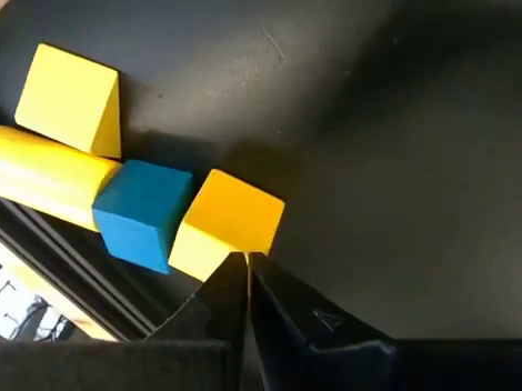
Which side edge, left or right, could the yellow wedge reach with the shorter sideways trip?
Left.

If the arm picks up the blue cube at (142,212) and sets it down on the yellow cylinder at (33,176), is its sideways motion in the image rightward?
No.

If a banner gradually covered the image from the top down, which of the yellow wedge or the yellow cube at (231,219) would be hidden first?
The yellow wedge.

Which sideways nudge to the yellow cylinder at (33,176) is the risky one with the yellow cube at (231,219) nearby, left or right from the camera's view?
Right.

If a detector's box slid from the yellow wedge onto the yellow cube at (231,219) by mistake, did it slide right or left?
Right.

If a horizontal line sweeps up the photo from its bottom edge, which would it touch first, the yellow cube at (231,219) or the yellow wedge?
The yellow cube.

